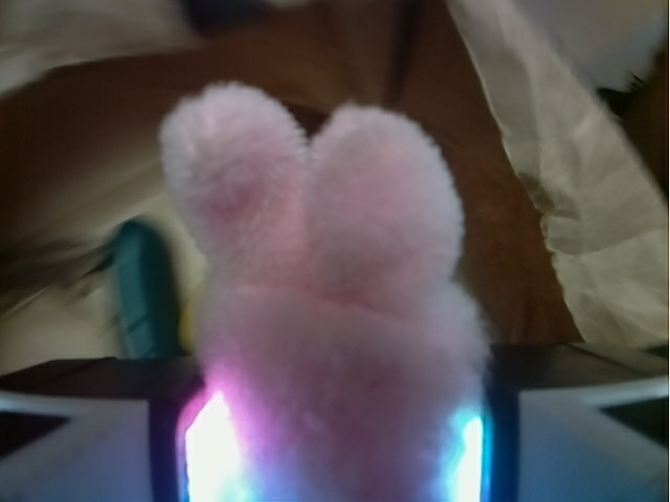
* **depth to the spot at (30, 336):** 13.6 centimeters.
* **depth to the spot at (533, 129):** 6.5 centimeters.
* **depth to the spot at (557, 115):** 6.4 centimeters.
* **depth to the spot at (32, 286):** 13.6 centimeters.
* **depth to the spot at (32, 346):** 13.6 centimeters.
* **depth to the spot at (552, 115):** 6.4 centimeters.
